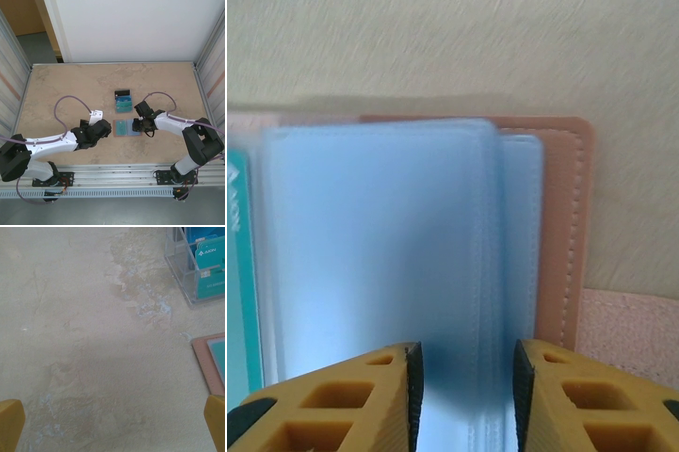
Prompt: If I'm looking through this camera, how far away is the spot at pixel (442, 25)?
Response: 91 millimetres

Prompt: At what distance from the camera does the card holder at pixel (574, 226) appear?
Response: 90 millimetres

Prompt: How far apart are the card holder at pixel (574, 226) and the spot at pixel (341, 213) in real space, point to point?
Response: 60 millimetres

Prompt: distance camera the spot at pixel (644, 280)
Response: 88 millimetres

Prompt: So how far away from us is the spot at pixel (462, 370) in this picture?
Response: 98 millimetres

